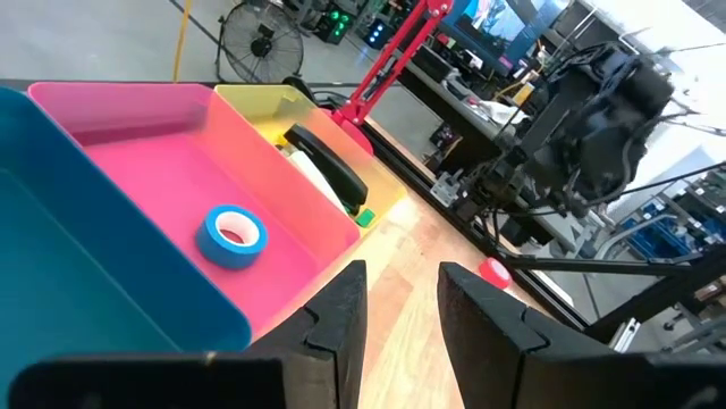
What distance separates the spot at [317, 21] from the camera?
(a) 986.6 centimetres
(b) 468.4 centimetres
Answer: (b)
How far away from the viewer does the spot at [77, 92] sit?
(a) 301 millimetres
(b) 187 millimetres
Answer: (a)
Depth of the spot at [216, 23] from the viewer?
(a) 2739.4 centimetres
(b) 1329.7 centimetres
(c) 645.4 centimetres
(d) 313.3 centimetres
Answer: (d)
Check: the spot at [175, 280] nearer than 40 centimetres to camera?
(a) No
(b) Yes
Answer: (b)
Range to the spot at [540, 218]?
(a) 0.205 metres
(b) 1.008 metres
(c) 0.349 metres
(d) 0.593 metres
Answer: (b)
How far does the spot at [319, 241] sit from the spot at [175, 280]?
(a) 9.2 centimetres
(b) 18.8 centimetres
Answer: (b)
